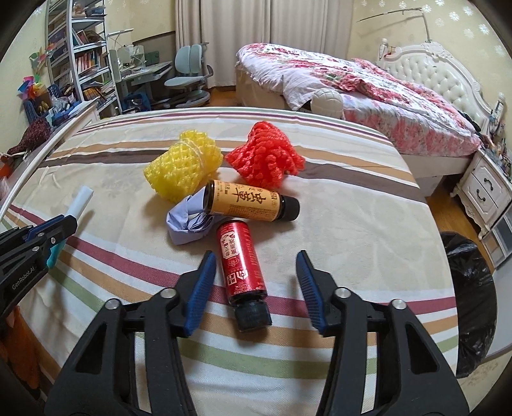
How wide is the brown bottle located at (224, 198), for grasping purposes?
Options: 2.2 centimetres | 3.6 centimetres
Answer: 2.2 centimetres
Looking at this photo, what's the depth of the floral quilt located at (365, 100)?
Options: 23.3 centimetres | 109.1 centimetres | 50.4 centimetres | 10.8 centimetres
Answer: 50.4 centimetres
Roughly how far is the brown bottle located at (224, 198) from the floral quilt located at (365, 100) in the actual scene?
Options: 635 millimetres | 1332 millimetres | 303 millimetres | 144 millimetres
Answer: 635 millimetres
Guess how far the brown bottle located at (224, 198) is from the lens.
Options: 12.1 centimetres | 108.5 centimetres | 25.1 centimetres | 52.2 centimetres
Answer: 12.1 centimetres
